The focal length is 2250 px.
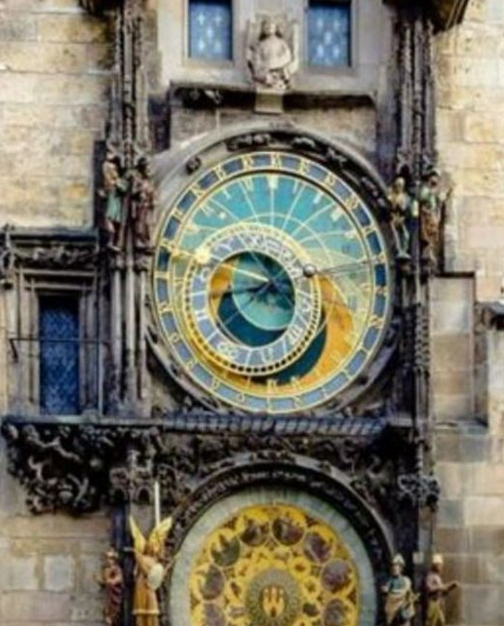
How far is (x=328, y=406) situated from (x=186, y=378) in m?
1.20

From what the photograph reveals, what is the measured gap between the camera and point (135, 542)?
1778 centimetres

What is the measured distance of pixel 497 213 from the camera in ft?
62.8

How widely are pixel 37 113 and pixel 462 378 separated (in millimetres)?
4169

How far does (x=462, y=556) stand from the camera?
18.4 m

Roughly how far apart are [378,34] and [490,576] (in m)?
4.70

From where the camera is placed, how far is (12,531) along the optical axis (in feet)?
59.4

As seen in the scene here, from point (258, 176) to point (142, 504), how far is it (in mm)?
2964

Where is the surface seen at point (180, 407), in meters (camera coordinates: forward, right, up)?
(18.48, -0.58, -0.77)

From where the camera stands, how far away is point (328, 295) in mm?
18798

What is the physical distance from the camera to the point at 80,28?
1890 centimetres

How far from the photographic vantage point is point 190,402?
18.5 metres

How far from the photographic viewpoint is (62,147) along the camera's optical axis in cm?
1872

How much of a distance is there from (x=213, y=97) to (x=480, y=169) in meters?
2.35

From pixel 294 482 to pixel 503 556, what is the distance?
6.02ft

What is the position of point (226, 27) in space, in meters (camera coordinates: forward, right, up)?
(19.25, -0.21, 2.42)

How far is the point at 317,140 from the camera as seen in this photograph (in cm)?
1887

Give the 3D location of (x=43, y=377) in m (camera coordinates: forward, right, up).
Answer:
(18.55, -1.72, -0.53)
